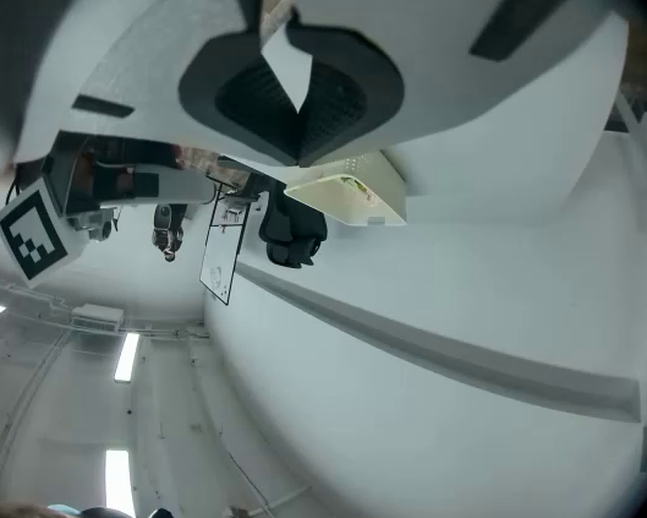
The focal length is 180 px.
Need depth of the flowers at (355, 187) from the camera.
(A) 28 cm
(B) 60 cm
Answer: B
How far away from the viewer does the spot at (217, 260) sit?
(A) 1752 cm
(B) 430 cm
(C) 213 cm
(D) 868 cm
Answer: C
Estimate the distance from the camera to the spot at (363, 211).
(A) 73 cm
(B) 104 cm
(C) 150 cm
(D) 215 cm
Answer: A
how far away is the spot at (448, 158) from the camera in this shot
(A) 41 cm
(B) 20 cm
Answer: A
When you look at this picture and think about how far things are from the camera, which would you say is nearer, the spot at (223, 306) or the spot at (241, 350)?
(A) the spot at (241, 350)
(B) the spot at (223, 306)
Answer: A
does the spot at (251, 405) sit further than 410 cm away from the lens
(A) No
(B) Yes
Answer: A
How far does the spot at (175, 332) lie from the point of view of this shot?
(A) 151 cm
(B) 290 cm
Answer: B
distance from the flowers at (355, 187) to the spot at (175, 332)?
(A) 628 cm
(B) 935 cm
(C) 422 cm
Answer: C
